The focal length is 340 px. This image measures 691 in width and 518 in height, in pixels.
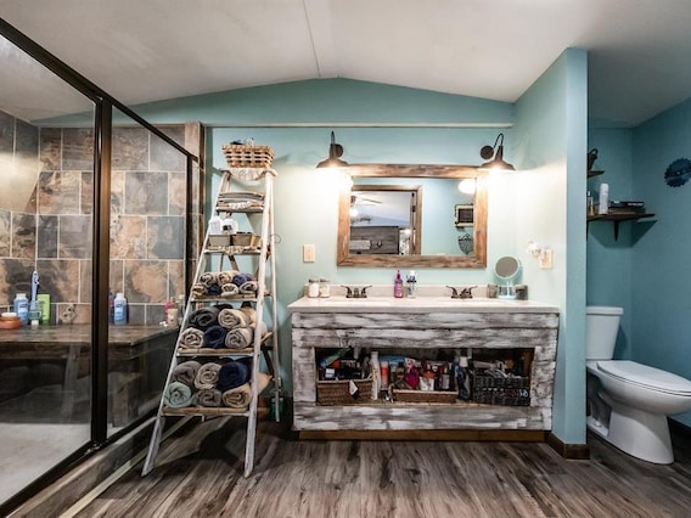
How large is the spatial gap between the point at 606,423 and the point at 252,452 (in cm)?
212

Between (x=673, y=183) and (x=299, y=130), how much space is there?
256cm

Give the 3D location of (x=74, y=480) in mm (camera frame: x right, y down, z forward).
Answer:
(-1110, 912, 1432)

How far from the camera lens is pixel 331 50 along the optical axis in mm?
2167

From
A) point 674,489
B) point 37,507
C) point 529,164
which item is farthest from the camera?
point 529,164

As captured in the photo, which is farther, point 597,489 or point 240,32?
point 240,32

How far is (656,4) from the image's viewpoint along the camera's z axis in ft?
4.96

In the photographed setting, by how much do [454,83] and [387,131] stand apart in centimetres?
55

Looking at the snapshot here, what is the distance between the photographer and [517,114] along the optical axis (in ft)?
8.01

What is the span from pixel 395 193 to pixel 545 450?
1.83 m

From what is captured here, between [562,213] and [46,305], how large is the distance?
322 cm

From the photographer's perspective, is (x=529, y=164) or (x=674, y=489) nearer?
(x=674, y=489)

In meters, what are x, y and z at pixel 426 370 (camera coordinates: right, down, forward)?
(0.51, 0.70, 2.16)

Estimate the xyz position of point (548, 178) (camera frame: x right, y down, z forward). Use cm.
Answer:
(122, -49, 203)

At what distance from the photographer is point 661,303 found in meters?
2.29

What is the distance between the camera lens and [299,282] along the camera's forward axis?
98.9 inches

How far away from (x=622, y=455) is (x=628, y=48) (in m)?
2.20

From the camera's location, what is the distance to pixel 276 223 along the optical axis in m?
2.53

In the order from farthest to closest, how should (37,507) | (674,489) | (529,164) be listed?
(529,164) > (674,489) > (37,507)

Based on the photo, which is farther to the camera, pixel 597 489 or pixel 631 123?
pixel 631 123

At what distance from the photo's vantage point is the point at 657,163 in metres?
2.34

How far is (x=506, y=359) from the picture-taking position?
7.08 feet

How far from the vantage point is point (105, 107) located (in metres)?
1.70
